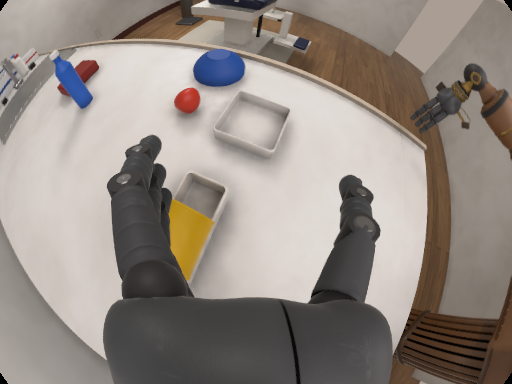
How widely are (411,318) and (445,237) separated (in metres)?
1.839

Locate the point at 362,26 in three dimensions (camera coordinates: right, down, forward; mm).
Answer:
(2157, -3351, 2328)

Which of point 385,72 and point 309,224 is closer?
point 309,224

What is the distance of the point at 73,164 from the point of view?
0.319 metres

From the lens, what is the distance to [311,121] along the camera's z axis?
0.425 metres

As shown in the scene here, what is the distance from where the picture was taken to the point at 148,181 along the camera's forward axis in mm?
82

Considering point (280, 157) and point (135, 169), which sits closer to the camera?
point (135, 169)

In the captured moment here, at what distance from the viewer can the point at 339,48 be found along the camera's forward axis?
7.324 feet

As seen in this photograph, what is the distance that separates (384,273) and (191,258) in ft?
1.315

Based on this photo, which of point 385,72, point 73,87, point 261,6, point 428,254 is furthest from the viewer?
point 385,72

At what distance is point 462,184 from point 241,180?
3.014 m

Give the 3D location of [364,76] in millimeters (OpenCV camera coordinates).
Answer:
(1557, -1658, 2043)

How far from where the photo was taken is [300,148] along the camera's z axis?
1.298 ft

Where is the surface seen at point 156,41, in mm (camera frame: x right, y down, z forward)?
(-368, -557, 472)

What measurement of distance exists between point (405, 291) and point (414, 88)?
4035 mm

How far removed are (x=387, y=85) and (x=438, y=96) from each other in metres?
2.748

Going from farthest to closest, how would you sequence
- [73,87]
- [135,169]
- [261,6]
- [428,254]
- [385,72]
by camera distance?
1. [385,72]
2. [428,254]
3. [261,6]
4. [73,87]
5. [135,169]

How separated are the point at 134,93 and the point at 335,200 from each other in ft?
1.913

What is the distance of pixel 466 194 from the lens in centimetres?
133.8

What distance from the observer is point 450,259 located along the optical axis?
51.96 inches

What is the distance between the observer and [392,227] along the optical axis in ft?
1.201

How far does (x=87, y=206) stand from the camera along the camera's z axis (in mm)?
299

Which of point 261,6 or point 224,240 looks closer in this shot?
point 224,240
